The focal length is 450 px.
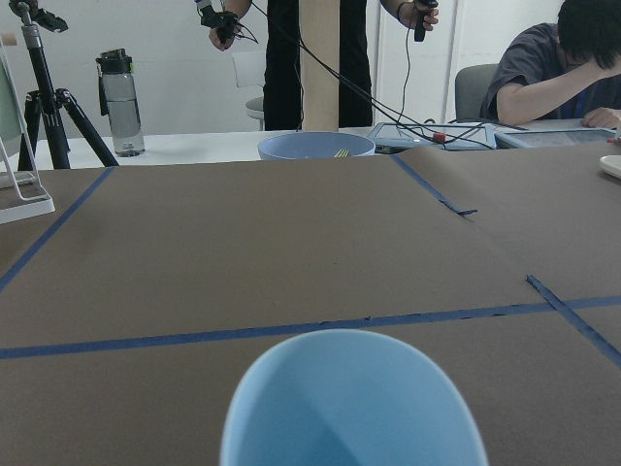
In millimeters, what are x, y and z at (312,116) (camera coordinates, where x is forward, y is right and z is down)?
(1205, 5, -317)

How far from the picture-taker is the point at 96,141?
2.661ft

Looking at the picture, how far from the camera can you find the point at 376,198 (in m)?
0.508

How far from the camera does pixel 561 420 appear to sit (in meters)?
0.225

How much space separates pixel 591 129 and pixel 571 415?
1.125 m

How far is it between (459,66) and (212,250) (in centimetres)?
247.3

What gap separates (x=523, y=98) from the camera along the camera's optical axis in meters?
1.292

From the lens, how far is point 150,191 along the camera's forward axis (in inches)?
21.03

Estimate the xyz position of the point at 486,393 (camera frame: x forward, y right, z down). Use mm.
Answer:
(242, 94, 85)

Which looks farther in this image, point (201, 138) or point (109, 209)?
point (201, 138)

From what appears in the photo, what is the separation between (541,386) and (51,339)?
0.967 feet

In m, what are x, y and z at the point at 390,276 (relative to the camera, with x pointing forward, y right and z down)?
(0.354, 0.062, 0.032)

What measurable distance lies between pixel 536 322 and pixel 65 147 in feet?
2.394

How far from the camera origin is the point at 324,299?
1.067 feet

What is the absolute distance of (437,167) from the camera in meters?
0.610

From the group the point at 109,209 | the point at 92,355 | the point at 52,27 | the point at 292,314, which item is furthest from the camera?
the point at 52,27

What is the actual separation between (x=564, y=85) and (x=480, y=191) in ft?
3.137

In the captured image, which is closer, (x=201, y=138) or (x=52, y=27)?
(x=52, y=27)

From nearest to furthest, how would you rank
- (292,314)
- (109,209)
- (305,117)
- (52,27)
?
(292,314), (109,209), (52,27), (305,117)

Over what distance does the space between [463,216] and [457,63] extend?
2.324m

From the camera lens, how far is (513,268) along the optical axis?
1.191 ft

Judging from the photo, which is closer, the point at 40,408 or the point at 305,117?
the point at 40,408

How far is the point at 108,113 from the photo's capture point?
102.2 cm
